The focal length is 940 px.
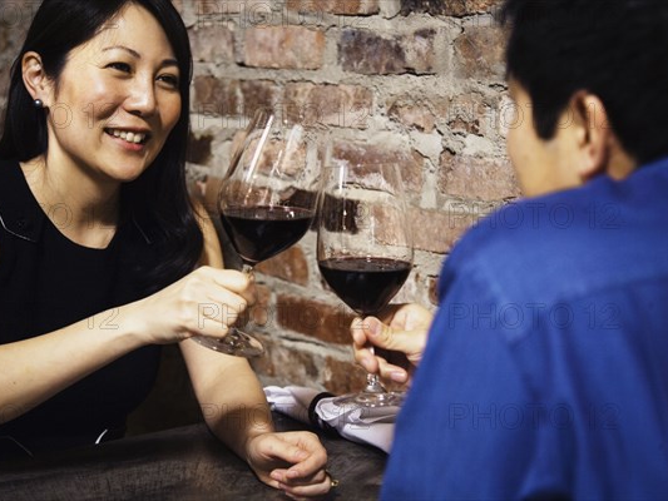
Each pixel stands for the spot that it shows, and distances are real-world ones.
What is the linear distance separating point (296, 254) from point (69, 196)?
0.41m

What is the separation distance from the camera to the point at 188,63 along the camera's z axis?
159 centimetres

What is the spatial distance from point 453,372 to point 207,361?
0.98 meters

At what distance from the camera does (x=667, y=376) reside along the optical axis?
615 millimetres

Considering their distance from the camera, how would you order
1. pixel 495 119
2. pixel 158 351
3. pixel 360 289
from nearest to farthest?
1. pixel 360 289
2. pixel 495 119
3. pixel 158 351

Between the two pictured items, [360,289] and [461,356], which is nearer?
[461,356]

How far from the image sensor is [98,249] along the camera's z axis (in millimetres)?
1639

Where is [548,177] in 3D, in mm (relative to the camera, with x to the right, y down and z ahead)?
(167, -57, 740)

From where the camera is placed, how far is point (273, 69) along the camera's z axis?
66.8 inches

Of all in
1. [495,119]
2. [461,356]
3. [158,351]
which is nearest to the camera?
[461,356]

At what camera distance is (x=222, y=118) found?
1.82 metres

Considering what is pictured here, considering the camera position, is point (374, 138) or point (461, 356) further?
point (374, 138)

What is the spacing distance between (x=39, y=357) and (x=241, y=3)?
32.1 inches

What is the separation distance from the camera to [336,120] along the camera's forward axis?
1586 mm

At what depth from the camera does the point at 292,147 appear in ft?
3.76

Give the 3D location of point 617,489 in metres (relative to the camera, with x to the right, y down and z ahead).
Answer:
(0.18, 0.15, 0.61)

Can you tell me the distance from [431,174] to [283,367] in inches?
20.8

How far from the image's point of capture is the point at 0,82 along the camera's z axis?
2.32 meters

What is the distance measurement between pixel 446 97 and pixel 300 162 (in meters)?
0.38

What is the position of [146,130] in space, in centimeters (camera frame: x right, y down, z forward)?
(-30, -19, 152)

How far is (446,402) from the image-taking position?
626mm

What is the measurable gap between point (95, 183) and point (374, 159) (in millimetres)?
483
